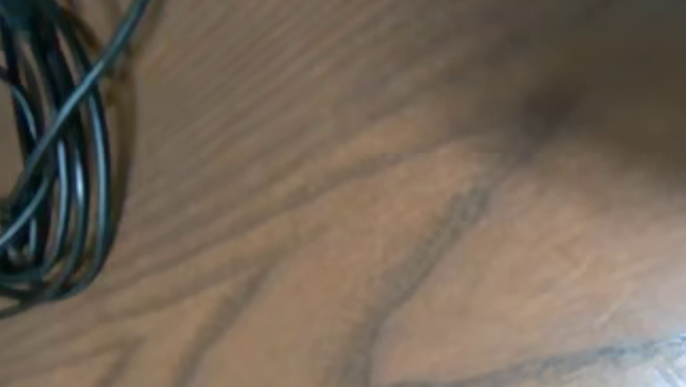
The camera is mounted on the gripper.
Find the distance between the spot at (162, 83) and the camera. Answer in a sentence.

Relative to the camera, the spot at (162, 83) sits at a depth of 252 millimeters.

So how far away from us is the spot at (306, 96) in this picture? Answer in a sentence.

Seen from the camera, the spot at (306, 96) lies at a depth of 211 millimeters.

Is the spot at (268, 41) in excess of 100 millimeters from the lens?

yep

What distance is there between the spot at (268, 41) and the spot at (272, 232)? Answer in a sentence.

The Euclidean distance from the spot at (268, 41) to the spot at (272, 232) measures 59 millimeters.

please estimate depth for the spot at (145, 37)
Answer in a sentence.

The image puts the spot at (145, 37) at a depth of 256 millimeters.

